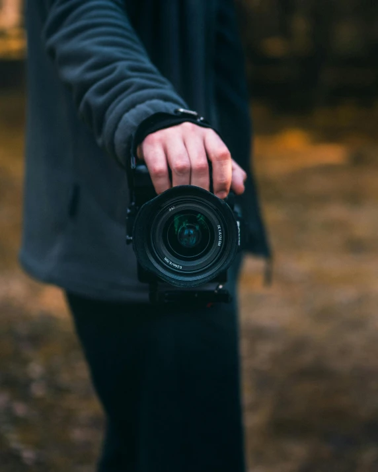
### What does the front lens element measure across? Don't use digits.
Forty-one millimetres.

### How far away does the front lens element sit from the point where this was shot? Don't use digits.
Eight hundred ninety-seven millimetres.

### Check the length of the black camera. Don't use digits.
One hundred forty-two millimetres.

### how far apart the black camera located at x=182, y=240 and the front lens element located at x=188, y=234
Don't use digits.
Eight millimetres.

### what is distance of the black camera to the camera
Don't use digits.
Eight hundred ninety-seven millimetres.

